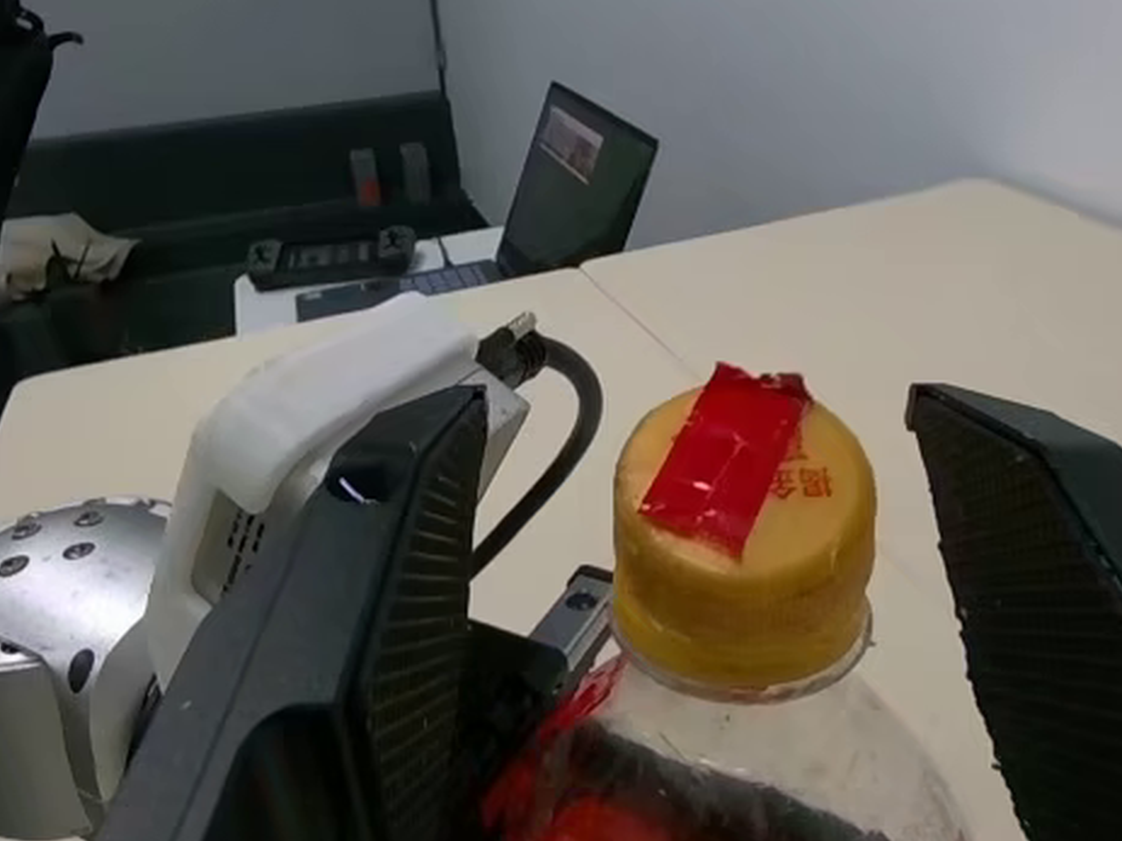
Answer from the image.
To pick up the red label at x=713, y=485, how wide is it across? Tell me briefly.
About 0.011 m.

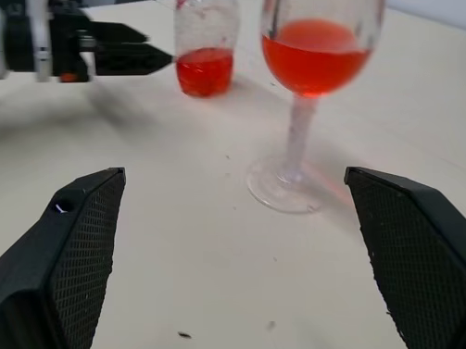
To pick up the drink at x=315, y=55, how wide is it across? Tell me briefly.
About 0.049 m.

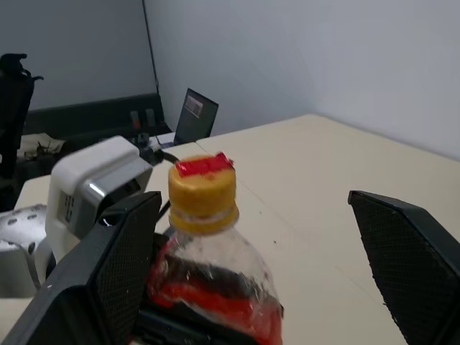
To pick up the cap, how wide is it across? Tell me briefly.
About 0.026 m.

